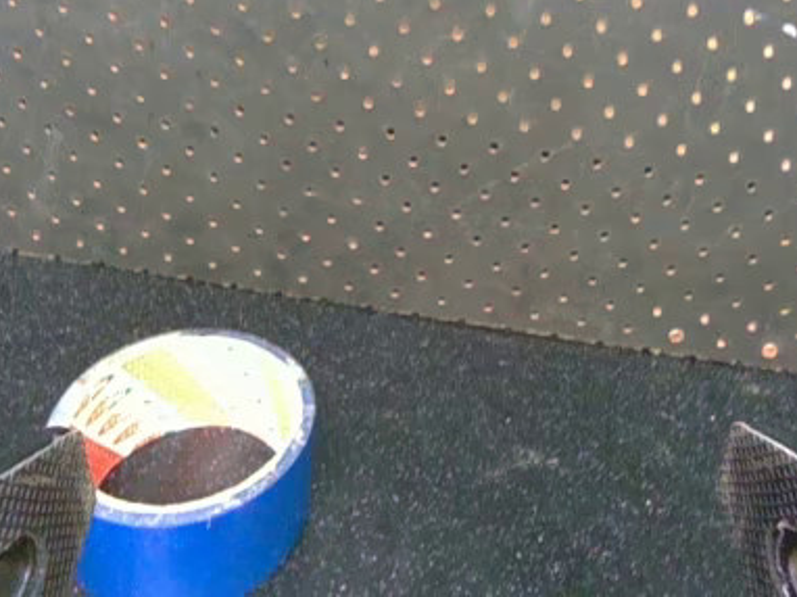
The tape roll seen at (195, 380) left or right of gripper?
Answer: Left.
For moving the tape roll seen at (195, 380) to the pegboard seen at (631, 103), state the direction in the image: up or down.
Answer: Up.
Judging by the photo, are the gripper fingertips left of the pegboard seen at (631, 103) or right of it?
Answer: Left.
